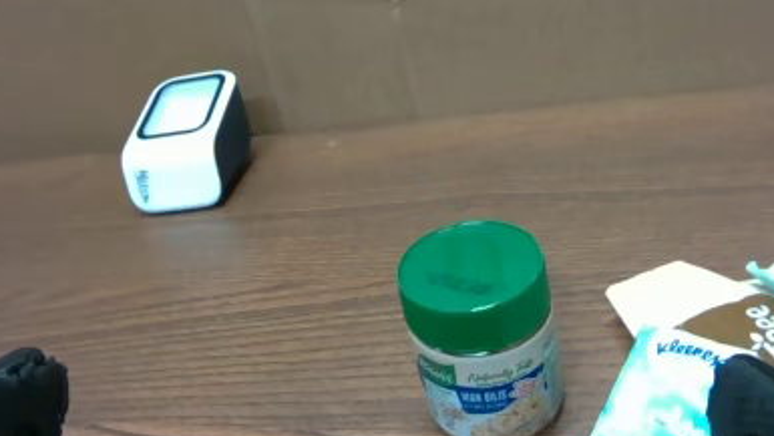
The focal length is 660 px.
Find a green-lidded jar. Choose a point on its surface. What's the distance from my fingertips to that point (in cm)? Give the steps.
Where the fingertips would meet: at (398, 385), depth ≈ 9.5 cm
Green-lidded jar: at (471, 272), depth ≈ 28.0 cm
Forward = object depth - fingertip depth = 28.0 - 9.5 = 18.5 cm
Right of the fingertips ≈ 3.1 cm
Down from the fingertips ≈ 1.9 cm
Total distance = √(forward² + right² + down²) = √(18.5² + 3.1² + 1.9²) = 18.9 cm
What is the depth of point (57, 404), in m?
0.09
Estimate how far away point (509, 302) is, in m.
0.26
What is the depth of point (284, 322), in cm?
41.1
